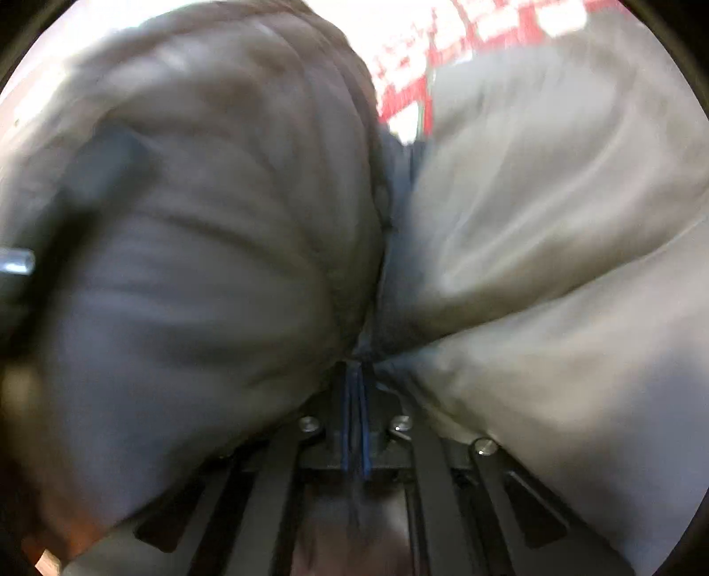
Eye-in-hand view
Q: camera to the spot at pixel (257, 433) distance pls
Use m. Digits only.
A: 0.067
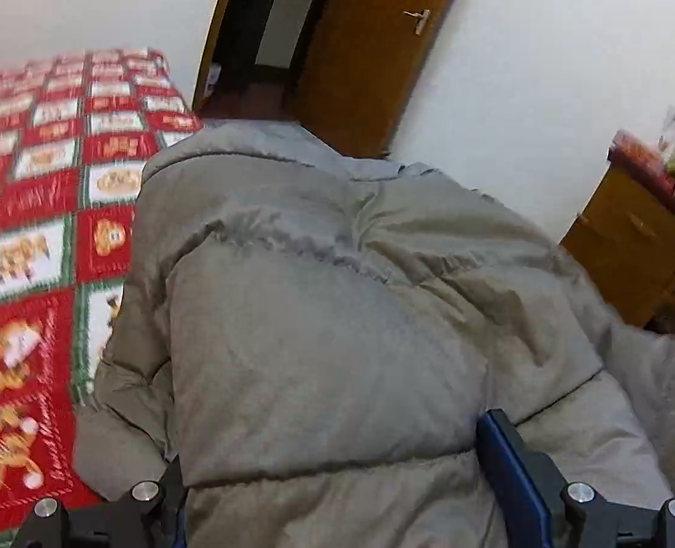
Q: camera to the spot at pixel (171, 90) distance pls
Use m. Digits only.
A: 0.555
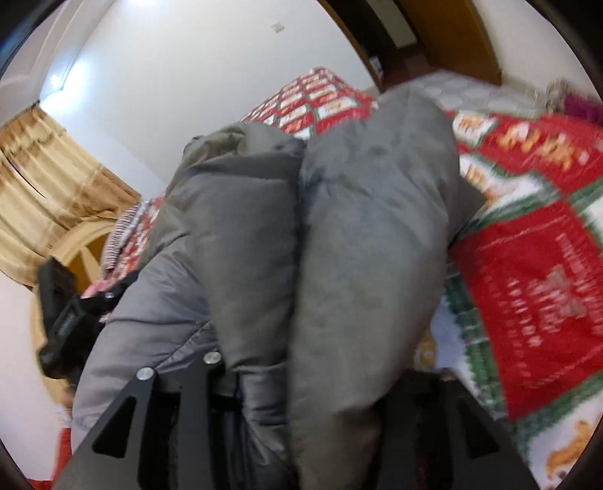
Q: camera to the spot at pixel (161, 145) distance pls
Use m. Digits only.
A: 2.012
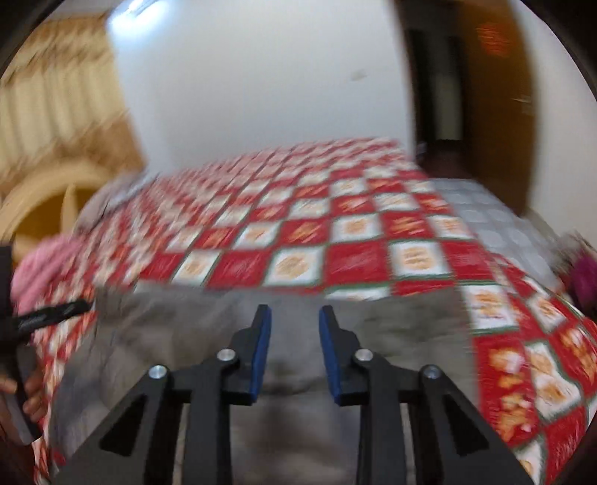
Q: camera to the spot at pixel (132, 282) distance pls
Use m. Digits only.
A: 0.446
